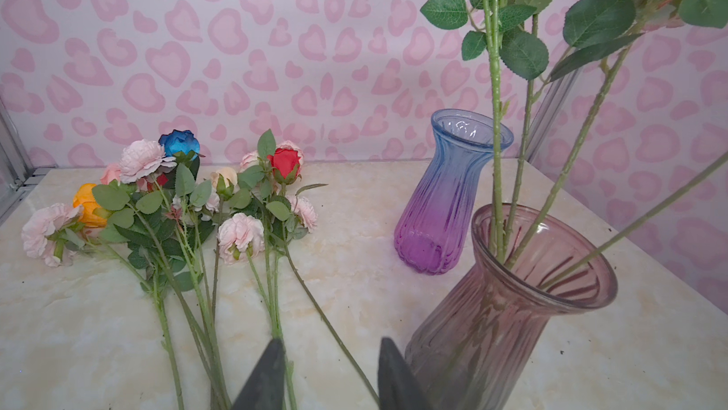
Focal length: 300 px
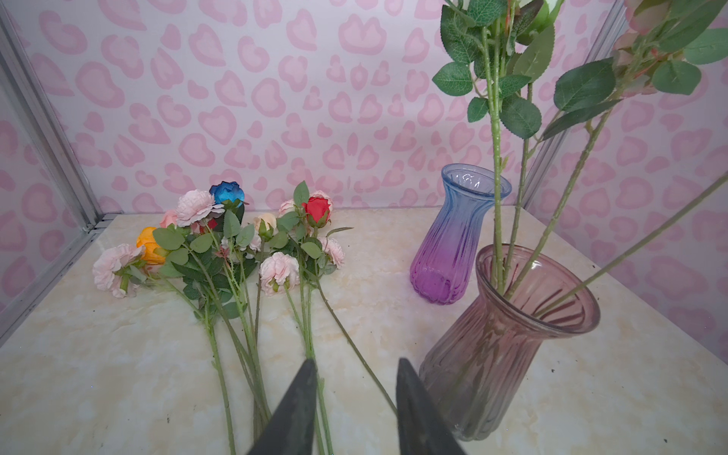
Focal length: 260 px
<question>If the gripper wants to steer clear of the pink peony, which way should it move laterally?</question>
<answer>right</answer>
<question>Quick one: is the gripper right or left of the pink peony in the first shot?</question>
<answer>right</answer>
